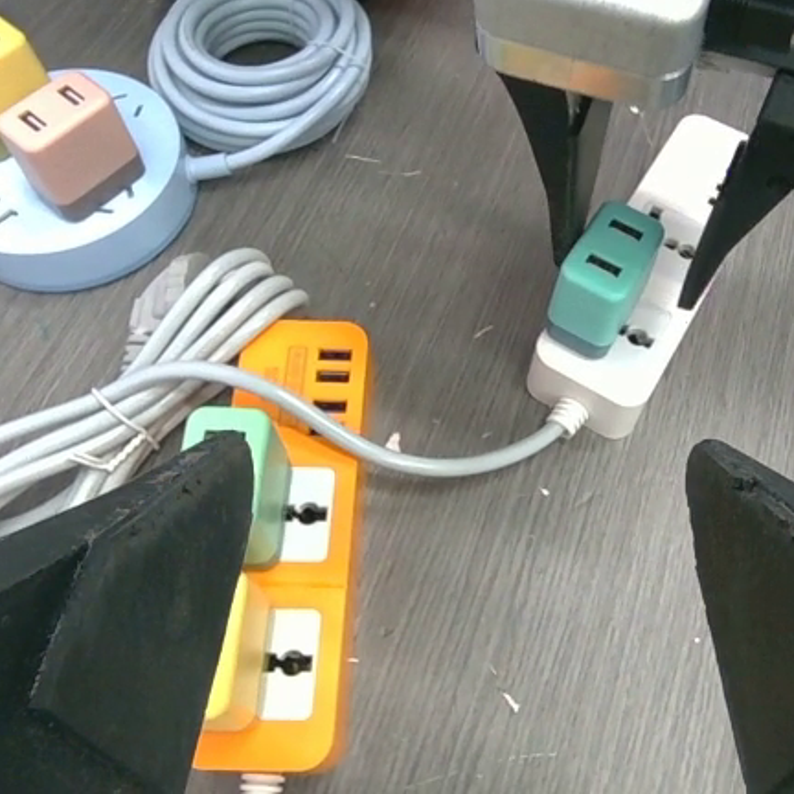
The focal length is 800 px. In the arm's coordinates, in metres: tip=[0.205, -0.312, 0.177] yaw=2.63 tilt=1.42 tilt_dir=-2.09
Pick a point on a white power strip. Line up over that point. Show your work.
White power strip: pixel (609, 381)
Where the gripper would land: (466, 639)
Gap right in the picture: about 0.054 m
Gap up in the picture: about 0.088 m
Picture right, in the arm's axes = (cos(yaw), sin(yaw)) = (cos(2.63), sin(2.63)) = (-0.872, 0.490)
Picture up, in the arm's axes = (-sin(yaw), cos(yaw)) = (-0.490, -0.872)
Move = gap right * picture right + gap up * picture up = 0.054 * (-0.872, 0.490) + 0.088 * (-0.490, -0.872) = (-0.090, -0.050) m
New position = tip + move = (0.205, -0.312) + (-0.090, -0.050) = (0.115, -0.362) m
Distance to move = sqrt((-0.090)^2 + (-0.050)^2) = 0.103 m
Lined up to begin with (within 0.02 m)? 0.103 >= 0.02, so no
